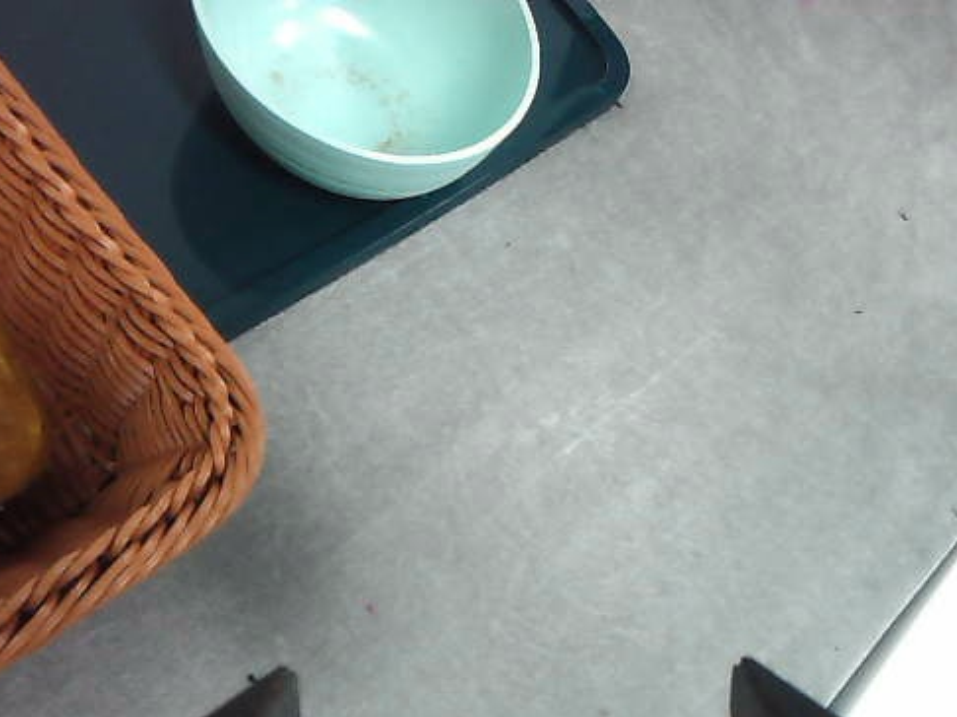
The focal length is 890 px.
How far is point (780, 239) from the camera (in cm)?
42.7
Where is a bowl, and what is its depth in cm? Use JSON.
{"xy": [369, 89], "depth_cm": 36.0}
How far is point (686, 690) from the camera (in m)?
0.337
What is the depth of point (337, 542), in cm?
30.4
